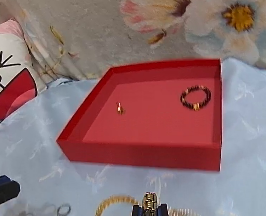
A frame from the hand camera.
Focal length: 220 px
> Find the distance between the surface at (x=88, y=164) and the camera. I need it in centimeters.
roughly 32.9 cm
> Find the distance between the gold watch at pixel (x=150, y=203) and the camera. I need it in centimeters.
roughly 12.2 cm
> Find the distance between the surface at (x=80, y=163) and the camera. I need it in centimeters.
roughly 33.5 cm
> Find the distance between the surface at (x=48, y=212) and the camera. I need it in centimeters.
roughly 25.7 cm
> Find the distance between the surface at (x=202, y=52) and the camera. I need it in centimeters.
roughly 49.2 cm
